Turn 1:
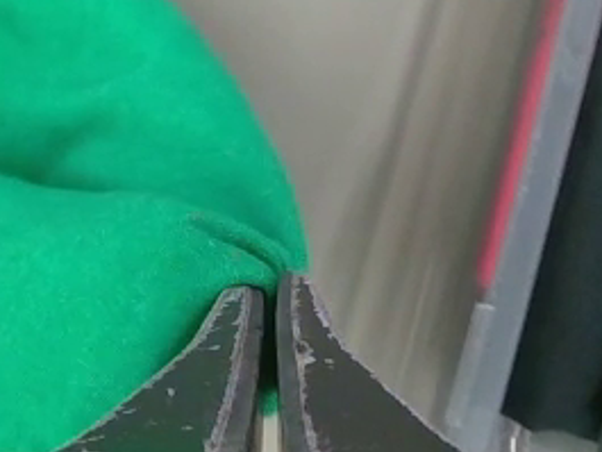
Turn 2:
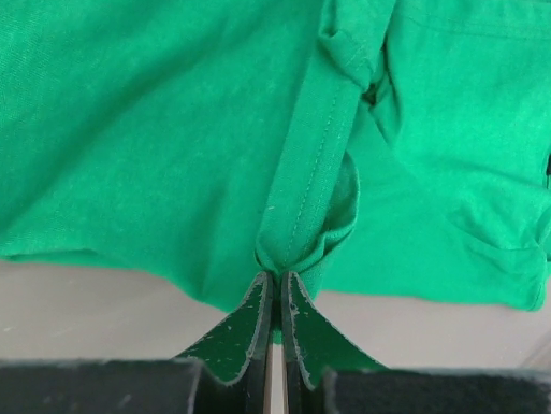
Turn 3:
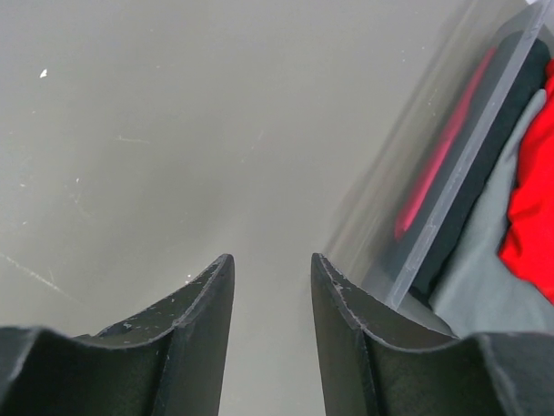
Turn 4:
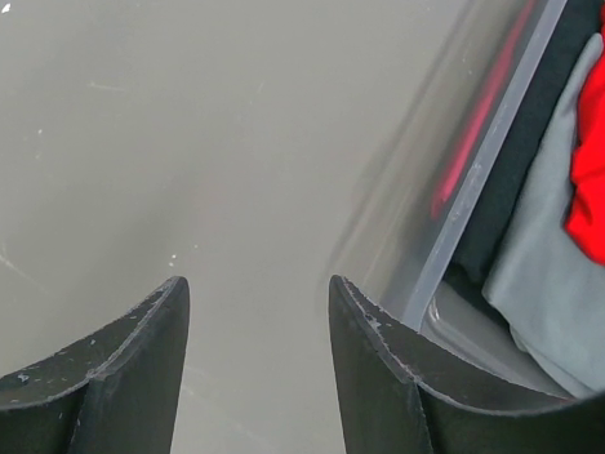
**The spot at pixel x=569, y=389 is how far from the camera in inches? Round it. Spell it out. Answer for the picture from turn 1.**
Twelve inches

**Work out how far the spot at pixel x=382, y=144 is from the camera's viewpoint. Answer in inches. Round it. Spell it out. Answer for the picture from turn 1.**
Thirteen inches

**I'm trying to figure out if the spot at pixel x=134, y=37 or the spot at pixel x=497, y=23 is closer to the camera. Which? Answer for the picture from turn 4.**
The spot at pixel x=134, y=37

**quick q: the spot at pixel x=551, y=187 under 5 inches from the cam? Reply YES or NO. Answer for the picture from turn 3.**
NO

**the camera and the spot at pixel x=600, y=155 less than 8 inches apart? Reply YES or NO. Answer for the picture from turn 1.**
NO

